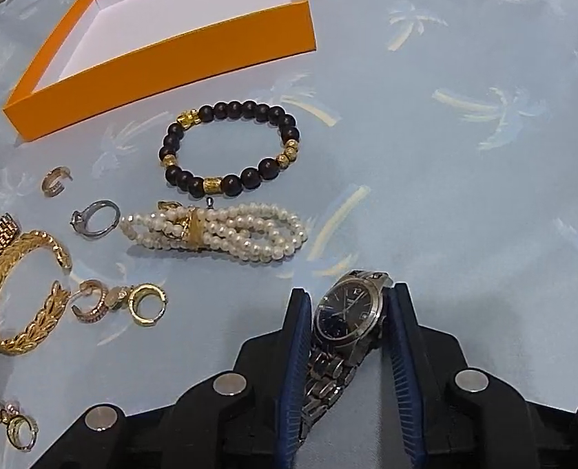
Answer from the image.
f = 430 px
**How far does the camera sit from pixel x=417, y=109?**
175 millimetres

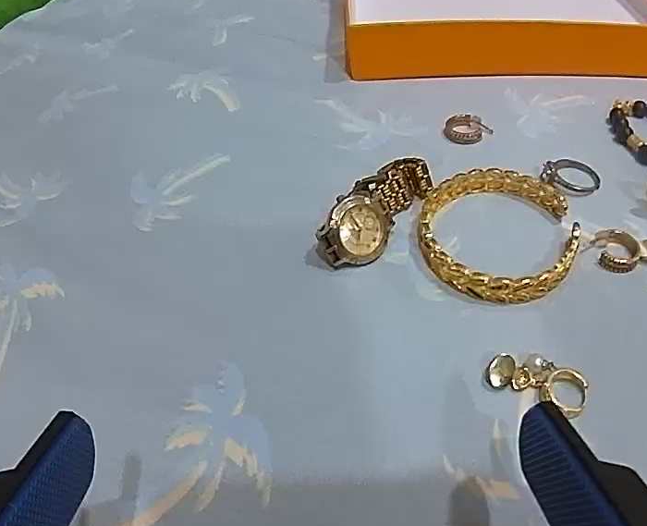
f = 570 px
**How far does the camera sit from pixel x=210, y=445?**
149 millimetres

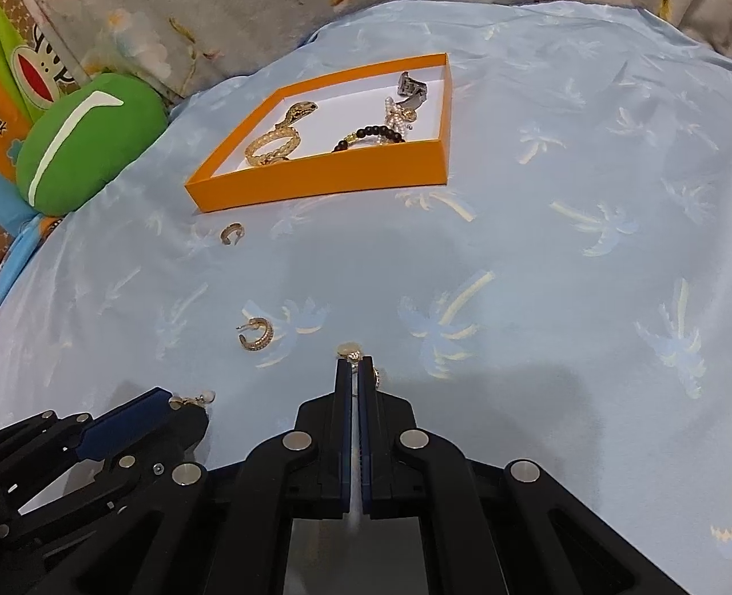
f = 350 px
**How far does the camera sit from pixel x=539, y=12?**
330 millimetres

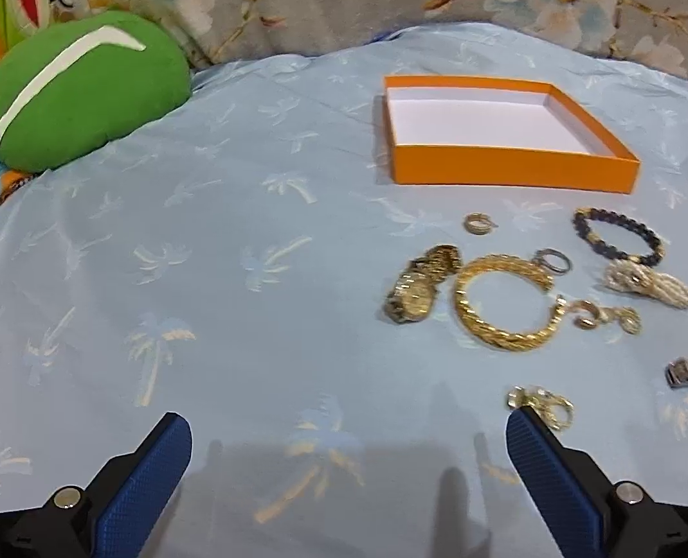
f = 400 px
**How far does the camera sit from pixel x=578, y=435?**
132 millimetres

